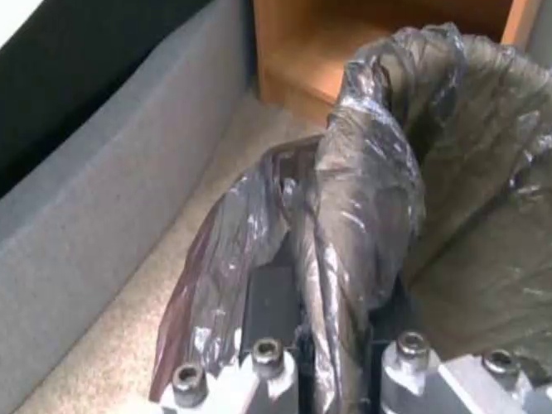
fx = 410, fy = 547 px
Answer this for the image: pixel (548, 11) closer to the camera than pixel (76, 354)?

Nope

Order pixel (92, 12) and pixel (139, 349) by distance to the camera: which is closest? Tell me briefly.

Looks like pixel (92, 12).

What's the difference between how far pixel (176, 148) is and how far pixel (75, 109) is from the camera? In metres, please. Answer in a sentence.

My estimate is 0.135 metres.

